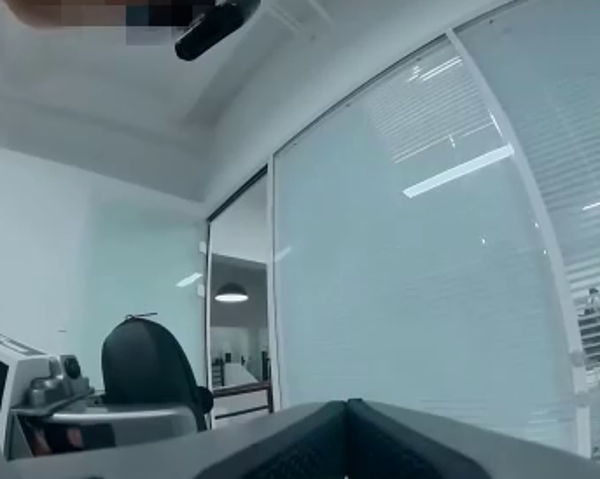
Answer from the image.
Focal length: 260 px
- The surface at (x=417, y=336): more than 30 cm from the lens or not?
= yep
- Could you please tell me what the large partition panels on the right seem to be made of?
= Glass, it appears
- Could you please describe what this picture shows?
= It shows a tilted, low view of an office-like room with a dark chair, large partition panels, window blinds and an open doorway leading to another area with a hanging lamp.
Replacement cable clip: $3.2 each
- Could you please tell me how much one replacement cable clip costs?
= $3.2
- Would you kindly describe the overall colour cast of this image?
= Cool, bluish-green
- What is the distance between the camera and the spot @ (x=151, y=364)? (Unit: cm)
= 17
